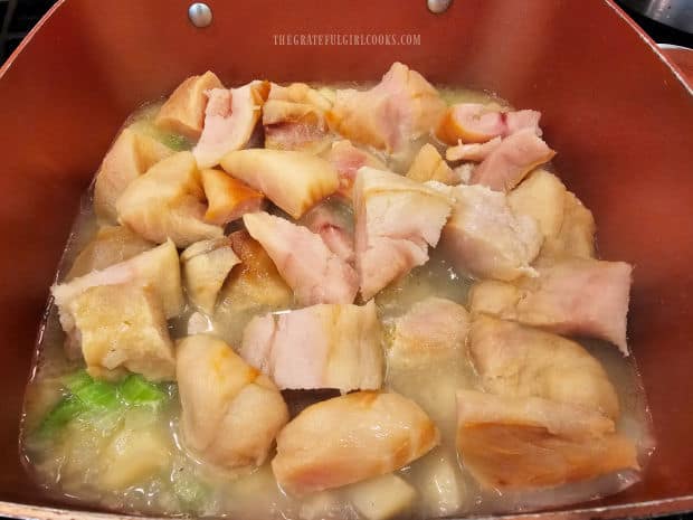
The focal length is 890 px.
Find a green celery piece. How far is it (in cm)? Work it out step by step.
Pixel: (141, 391)
Edges: (119, 386), (167, 398)
Apparent span = sqrt((167 - 119)**2 + (398 - 386)**2) = 49 px
Physical span ~ 1.8 cm
Distance = focal length * physical span / apparent span = 890 * 1.8 / 49 = 32.7 cm
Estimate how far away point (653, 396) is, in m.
0.331
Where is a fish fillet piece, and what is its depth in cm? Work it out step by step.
Pixel: (535, 442)
Edges: (457, 431), (636, 457)
Apparent span = sqrt((636 - 457)**2 + (457 - 431)**2) = 181 px
Physical span ~ 6.0 cm
Distance = focal length * physical span / apparent span = 890 * 6.0 / 181 = 29.5 cm
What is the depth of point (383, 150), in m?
0.399
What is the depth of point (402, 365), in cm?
33.1
